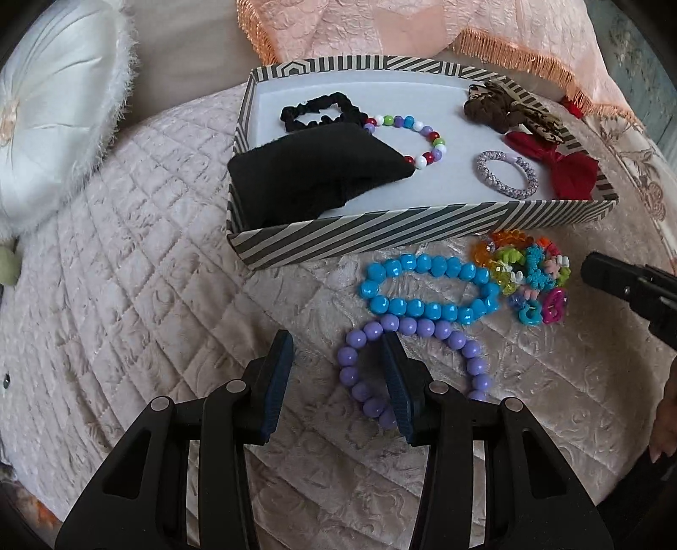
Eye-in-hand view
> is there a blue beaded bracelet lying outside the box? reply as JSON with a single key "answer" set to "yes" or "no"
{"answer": "yes"}
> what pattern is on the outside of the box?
dark and light stripes
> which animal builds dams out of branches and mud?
a beaver
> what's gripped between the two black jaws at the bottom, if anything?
nothing
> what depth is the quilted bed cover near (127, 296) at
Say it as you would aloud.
Fourteen centimetres.
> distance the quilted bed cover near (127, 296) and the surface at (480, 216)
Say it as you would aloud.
Twenty-three centimetres.
